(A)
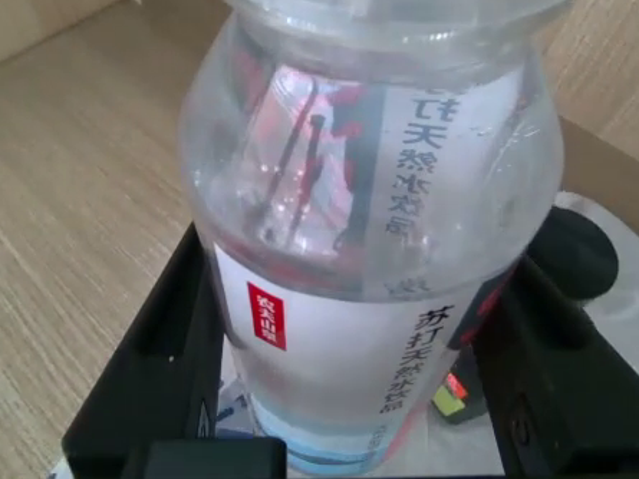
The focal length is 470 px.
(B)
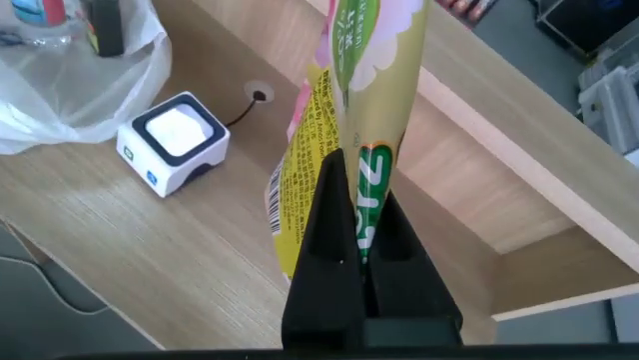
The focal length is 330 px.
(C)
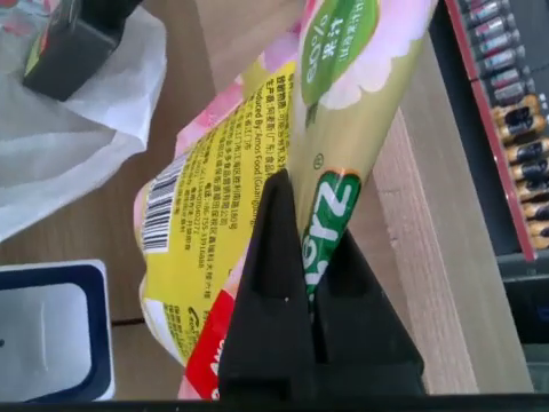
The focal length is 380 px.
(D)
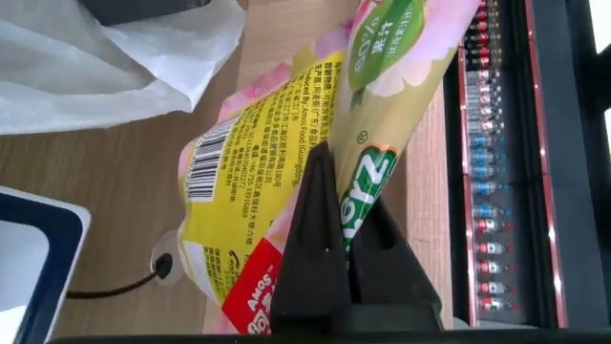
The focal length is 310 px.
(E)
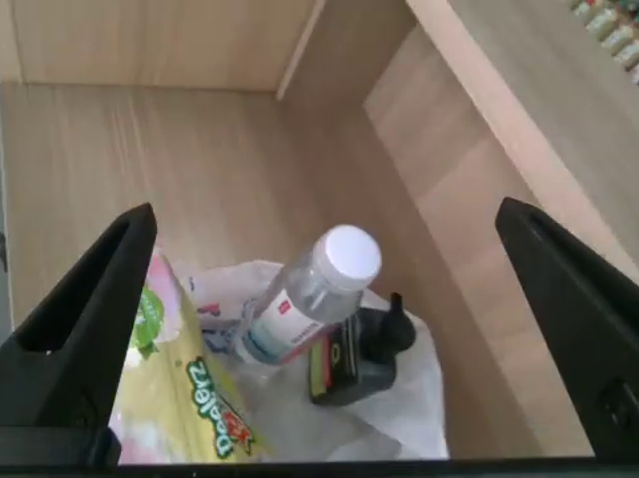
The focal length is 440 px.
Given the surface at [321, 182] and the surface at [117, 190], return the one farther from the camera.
the surface at [321, 182]
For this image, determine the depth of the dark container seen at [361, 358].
approximately 34.9 centimeters
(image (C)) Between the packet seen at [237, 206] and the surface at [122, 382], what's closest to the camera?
the packet seen at [237, 206]
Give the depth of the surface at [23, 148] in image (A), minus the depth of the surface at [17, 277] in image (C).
6.9 centimeters
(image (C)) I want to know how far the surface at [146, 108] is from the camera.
approximately 29.3 centimeters
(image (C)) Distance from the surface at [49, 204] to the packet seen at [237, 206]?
approximately 19.6 centimeters
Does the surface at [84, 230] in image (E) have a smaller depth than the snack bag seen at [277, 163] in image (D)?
no
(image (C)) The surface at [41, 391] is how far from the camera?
approximately 25.1 centimeters
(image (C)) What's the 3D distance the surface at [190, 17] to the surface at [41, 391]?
approximately 43.2 centimeters
